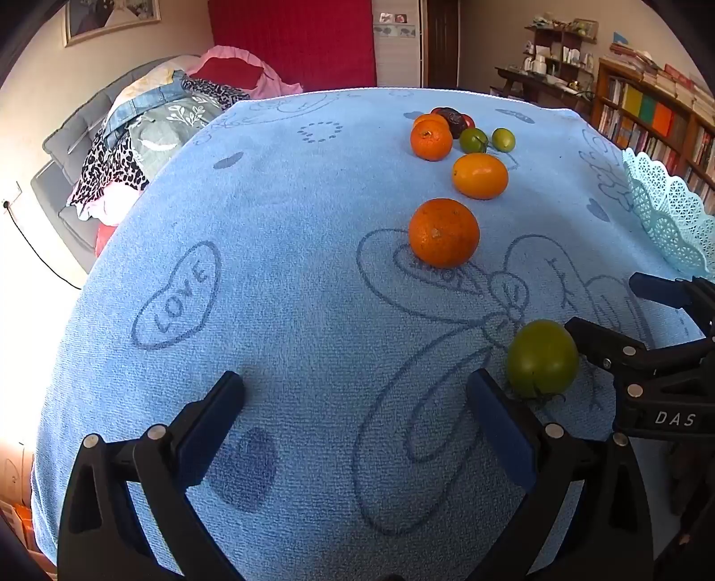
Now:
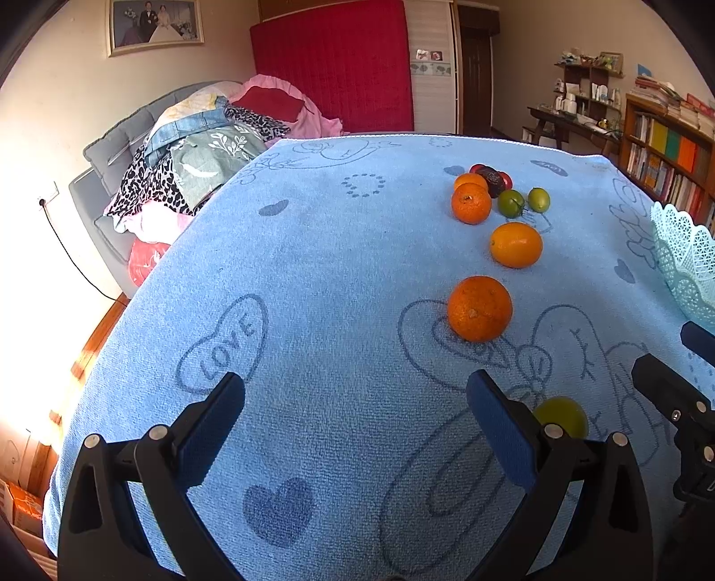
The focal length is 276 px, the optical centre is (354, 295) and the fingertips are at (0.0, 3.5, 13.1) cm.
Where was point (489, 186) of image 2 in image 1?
[451, 125]
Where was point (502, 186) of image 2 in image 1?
[464, 126]
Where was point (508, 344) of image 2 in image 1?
[478, 271]
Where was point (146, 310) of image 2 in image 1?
[104, 277]
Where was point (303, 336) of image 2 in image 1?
[257, 274]
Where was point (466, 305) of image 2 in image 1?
[429, 224]
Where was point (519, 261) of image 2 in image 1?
[484, 190]
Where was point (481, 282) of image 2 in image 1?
[444, 203]
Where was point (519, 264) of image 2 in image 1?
[485, 195]
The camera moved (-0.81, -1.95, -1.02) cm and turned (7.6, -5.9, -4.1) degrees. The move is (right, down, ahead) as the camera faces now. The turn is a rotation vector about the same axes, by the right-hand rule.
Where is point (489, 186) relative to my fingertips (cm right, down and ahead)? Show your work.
In image 1: (451, 125)
Lens distortion: too large to triangulate
Depth by eye ~ 25.6 cm
Right of the camera ~ 14.7 cm
Down from the camera ~ -11.8 cm
From the fingertips = (right, down, depth) - fingertips = (14.7, -11.8, 25.6) - (0.0, 3.5, 13.1) = (14.7, -15.3, 12.5) cm
Would the fingertips close on that exact spot? no
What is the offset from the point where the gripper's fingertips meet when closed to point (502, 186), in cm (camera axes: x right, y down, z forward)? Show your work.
In image 1: (464, 126)
Lens distortion: too large to triangulate
Depth by eye ~ 25.3 cm
Right of the camera ~ 16.2 cm
Down from the camera ~ -12.0 cm
From the fingertips = (right, down, depth) - fingertips = (16.2, -12.0, 25.3) - (0.0, 3.5, 13.1) = (16.2, -15.5, 12.2) cm
Would the fingertips close on that exact spot? no
